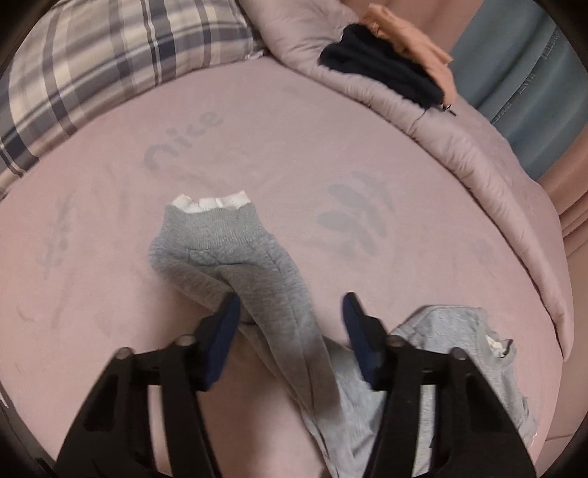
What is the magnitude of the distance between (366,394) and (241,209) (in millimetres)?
200

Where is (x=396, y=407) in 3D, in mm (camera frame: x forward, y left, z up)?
(44, -27, -44)

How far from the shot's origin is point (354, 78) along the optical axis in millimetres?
358

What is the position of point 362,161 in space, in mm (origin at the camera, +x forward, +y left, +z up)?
(297, -96, 114)

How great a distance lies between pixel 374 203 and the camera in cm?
26.4

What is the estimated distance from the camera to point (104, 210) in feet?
0.537

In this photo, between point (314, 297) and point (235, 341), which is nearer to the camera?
point (235, 341)

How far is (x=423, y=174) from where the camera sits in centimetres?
33.8

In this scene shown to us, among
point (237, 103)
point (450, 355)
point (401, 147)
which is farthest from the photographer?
point (401, 147)

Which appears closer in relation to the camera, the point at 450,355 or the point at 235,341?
the point at 450,355

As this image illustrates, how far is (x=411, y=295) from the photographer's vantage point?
8.63 inches

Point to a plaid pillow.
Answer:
(110, 66)

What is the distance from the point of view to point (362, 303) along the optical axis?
7.87 inches

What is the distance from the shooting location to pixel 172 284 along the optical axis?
0.154 m

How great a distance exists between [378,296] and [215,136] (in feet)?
0.852

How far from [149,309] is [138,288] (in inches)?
0.78

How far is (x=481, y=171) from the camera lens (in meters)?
0.332

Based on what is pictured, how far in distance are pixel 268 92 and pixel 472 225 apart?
1.435 ft
